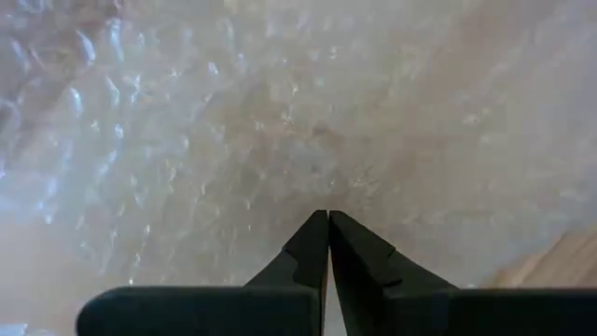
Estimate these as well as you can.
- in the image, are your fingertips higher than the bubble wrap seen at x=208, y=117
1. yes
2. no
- 2
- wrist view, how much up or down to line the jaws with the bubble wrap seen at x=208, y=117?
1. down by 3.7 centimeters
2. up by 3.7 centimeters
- 2
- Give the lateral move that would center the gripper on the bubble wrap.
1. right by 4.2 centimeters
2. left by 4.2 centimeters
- 2
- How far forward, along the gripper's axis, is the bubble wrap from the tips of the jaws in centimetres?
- 0.8 centimeters.
